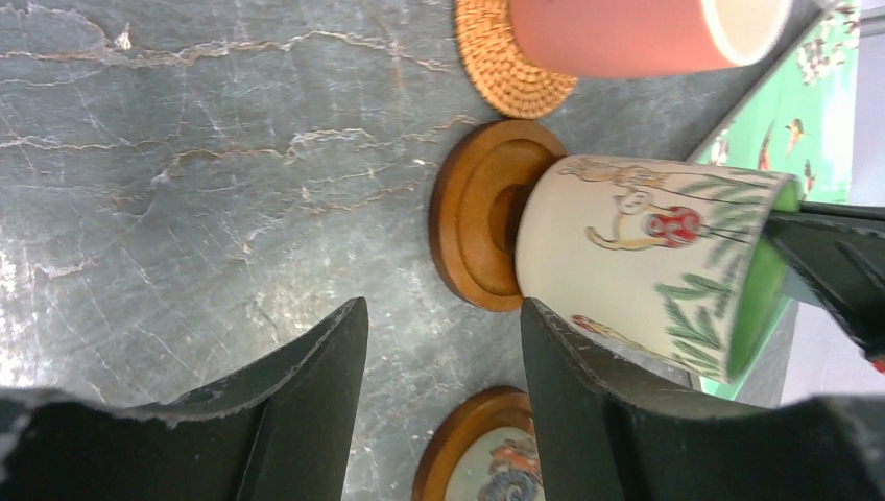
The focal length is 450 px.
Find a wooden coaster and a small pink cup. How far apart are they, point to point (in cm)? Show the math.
Wooden coaster: pixel (499, 161), depth ≈ 24.6 cm
Small pink cup: pixel (610, 39), depth ≈ 19.0 cm
Offset across the image ≈ 5.8 cm
Depth offset = 24.6 - 19.0 = 5.6 cm
Straight-line distance = sqrt(offset across the image^2 + depth offset^2) = sqrt(5.8^2 + 5.6^2) = 8.1 cm
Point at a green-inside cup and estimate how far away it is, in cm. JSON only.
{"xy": [766, 276], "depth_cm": 24.1}
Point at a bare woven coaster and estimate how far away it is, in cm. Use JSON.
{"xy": [524, 89], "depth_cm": 25.1}
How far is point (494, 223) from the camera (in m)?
0.251
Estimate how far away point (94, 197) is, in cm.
15.1
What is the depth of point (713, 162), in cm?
40.4
